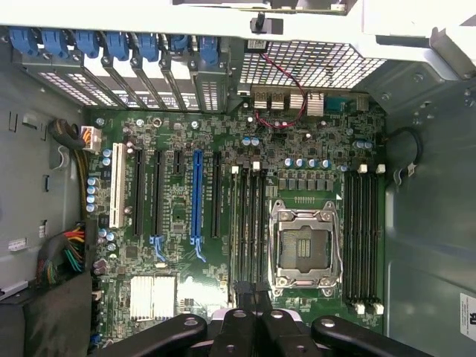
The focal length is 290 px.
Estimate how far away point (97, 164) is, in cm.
31.0
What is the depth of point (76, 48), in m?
0.205
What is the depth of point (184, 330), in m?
0.087
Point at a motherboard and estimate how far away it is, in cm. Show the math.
Position in the image: (207, 202)
Edges: (98, 227), (383, 217)
Apparent size = sqrt((383 - 98)^2 + (227 - 217)^2) = 285 px
Actual size ≈ 30.9 cm
Depth = focal length * actual size / apparent size = 290 * 30.9 / 285 = 31.4 cm
